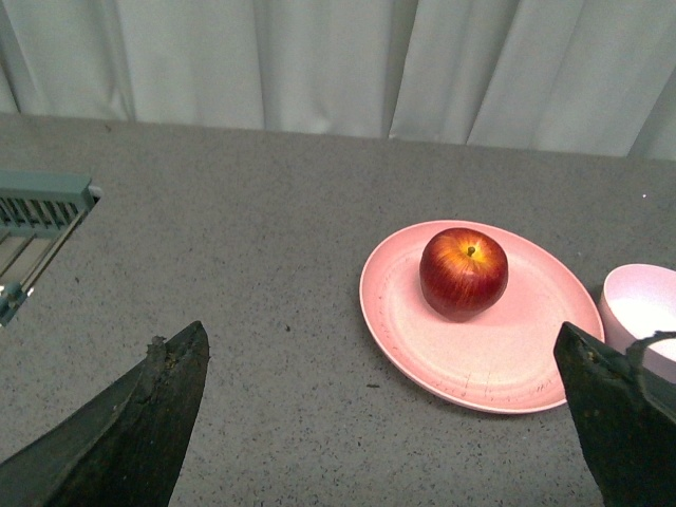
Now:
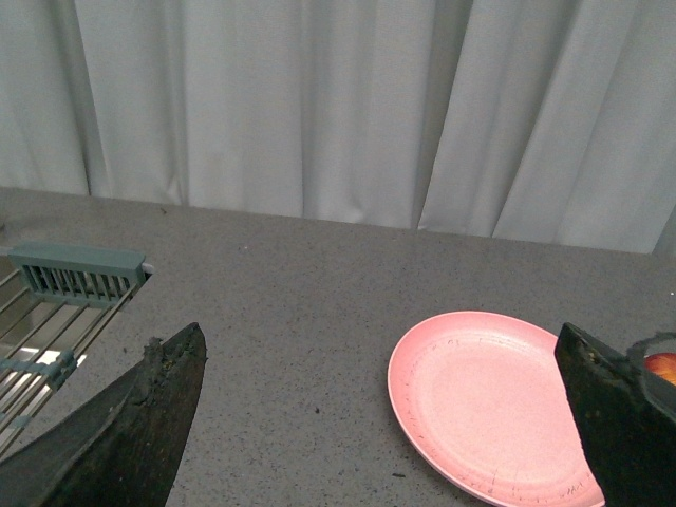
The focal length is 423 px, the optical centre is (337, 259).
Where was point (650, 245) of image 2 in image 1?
[626, 146]
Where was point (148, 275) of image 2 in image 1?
[96, 198]
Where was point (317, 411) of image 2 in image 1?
[288, 329]
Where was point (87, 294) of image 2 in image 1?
[31, 223]
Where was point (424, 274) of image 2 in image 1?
[395, 185]
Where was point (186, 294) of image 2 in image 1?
[140, 217]
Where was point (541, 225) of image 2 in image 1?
[517, 129]
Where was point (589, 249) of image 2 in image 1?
[565, 154]
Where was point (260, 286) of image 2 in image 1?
[221, 205]
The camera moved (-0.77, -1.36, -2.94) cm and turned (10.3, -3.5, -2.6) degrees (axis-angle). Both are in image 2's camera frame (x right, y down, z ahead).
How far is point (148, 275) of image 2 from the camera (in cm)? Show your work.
Match in image 1: (96, 198)
Lens distortion: small
Corrected for the turn = (96, 198) rotated by (-10.3, 3.5, 2.6) degrees = (133, 265)
Parallax in x = 133 - 148 = -15 px
Pixels from centre = 133 - 337 = -204 px
Depth = (focal length * move right - pixels from centre * move ahead) / parallax = (423 * (-0.77) - (-204) * (-2.94)) / (-15) = (-325.71 - 599.76) / (-15) = -925.47 / (-15) = 61.7 cm
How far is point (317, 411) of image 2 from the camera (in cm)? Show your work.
Match in image 1: (288, 329)
Lens distortion: small
Corrected for the turn = (288, 329) rotated by (-10.3, 3.5, 2.6) degrees = (307, 408)
Parallax in x = 307 - 317 = -10 px
Pixels from centre = 307 - 337 = -30 px
Depth = (focal length * move right - pixels from centre * move ahead) / parallax = (423 * (-0.77) - (-30) * (-2.94)) / (-10) = (-325.71 - 88.2) / (-10) = -413.91 / (-10) = 41.4 cm
